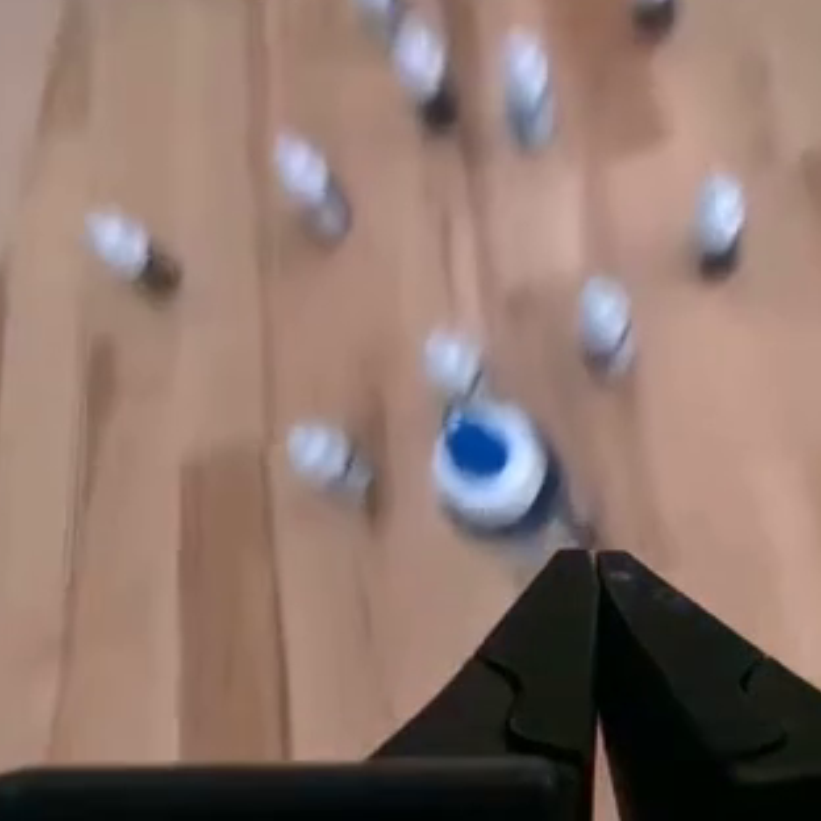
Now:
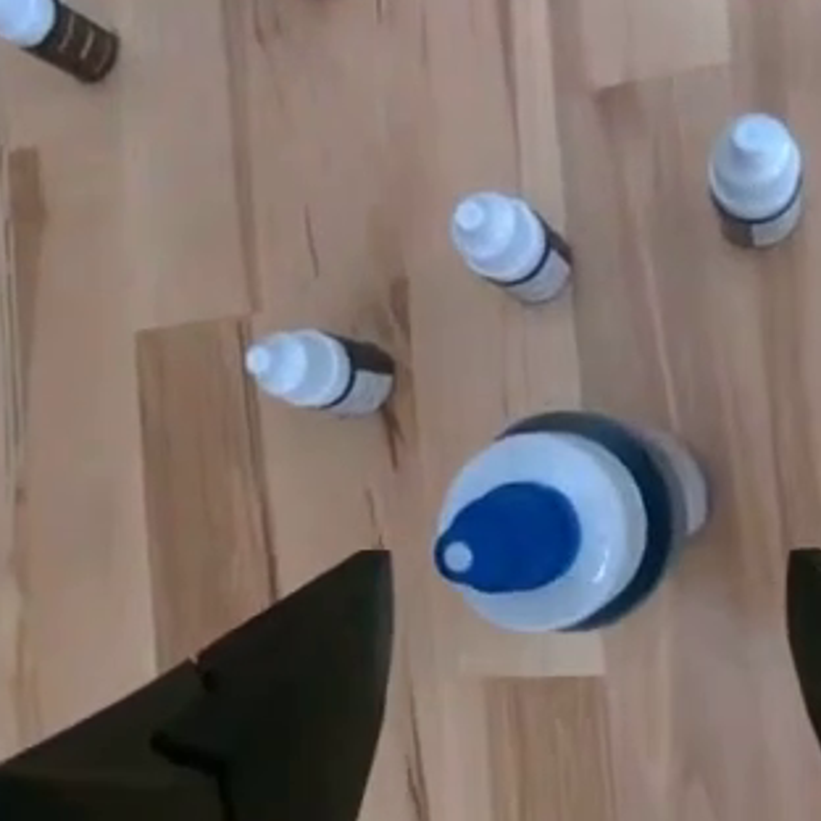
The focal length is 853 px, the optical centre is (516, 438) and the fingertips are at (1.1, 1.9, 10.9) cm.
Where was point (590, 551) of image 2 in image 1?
[514, 464]
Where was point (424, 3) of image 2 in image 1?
[394, 247]
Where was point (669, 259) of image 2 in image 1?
[555, 390]
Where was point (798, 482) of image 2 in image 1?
[649, 521]
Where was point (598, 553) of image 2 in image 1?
[518, 467]
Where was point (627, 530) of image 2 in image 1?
[534, 465]
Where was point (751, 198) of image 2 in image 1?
[603, 339]
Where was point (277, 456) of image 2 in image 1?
[286, 541]
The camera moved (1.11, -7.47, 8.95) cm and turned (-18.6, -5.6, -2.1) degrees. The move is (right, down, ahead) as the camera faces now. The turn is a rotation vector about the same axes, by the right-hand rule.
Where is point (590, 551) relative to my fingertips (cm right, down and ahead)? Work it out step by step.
Match in image 1: (514, 464)
Lens distortion: small
Corrected for the turn = (514, 464) rotated by (18.6, 5.6, 2.1) degrees = (604, 180)
Disparity in y = 180 − 551 = -371 px
Pixels from centre = 180 − 438 = -258 px
Depth = (focal length × move down − pixels from centre × move ahead) ÷ disparity = (853 × (-7.47) − (-258) × 8.95) ÷ (-371) = (-6371.91 − (-2309.1)) ÷ (-371) = -4062.81 ÷ (-371) = 11.0 cm
Right of the camera = (x − centre x) × depth ÷ focal length = (590 − 516) × 11.0 ÷ 853 = 1.0 cm
Down from the camera = (y − centre y) × depth ÷ focal length = (551 − 438) × 11.0 ÷ 853 = 1.5 cm
From the fingertips = (right, down, depth) − fingertips = (1.0, 1.5, 11.0) − (1.1, 1.9, 10.9) = (-0.1, -0.4, 0.1) cm
Would closing now pinch that exact spot? yes
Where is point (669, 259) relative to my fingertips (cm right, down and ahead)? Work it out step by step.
Match in image 1: (555, 390)
Lens distortion: small
Corrected for the turn = (555, 390) rotated by (18.6, 5.6, 2.1) degrees = (653, 98)
Disparity in y = 98 − 259 = -161 px
Pixels from centre = 98 − 438 = -340 px
Depth = (focal length × move down − pixels from centre × move ahead) ÷ disparity = (853 × (-7.47) − (-340) × 8.95) ÷ (-161) = (-6371.91 − (-3043)) ÷ (-161) = -3328.91 ÷ (-161) = 20.7 cm
Right of the camera = (x − centre x) × depth ÷ focal length = (669 − 516) × 20.7 ÷ 853 = 3.7 cm
Down from the camera = (y − centre y) × depth ÷ focal length = (259 − 438) × 20.7 ÷ 853 = -4.3 cm
From the fingertips = (right, down, depth) − fingertips = (3.7, -4.3, 20.7) − (1.1, 1.9, 10.9) = (2.6, -6.2, 9.8) cm
Would closing now pinch that exact spot? no
